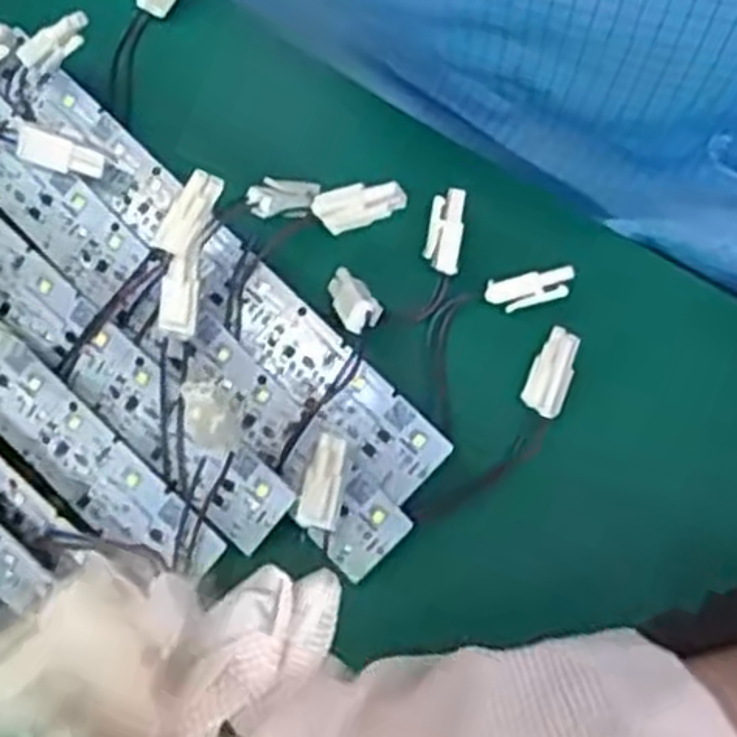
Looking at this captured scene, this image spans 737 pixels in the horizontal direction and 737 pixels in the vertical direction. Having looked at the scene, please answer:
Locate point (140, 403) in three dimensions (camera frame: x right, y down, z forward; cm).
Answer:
(-6.6, 1.0, 29.4)

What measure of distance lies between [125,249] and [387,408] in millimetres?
91

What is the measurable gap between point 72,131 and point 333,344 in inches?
4.25

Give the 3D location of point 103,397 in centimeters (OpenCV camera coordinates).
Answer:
(-7.8, 0.8, 29.6)

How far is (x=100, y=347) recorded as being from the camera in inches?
11.58

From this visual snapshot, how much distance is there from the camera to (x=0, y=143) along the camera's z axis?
30.5 cm

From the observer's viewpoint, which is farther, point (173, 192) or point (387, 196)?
point (173, 192)

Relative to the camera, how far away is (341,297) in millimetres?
305

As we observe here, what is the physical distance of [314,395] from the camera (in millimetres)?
298

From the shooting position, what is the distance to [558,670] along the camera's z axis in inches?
8.40

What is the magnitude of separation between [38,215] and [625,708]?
21.4 centimetres

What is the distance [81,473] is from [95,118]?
0.364 ft

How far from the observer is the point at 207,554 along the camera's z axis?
0.285 meters

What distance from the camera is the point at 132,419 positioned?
0.295 meters

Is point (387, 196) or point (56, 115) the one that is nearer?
point (387, 196)

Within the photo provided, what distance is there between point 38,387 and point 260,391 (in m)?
0.065

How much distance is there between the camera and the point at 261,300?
303 millimetres

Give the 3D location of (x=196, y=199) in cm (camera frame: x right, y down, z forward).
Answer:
(-4.5, -4.4, 26.1)

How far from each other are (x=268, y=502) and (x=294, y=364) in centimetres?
4.2

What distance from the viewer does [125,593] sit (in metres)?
0.275
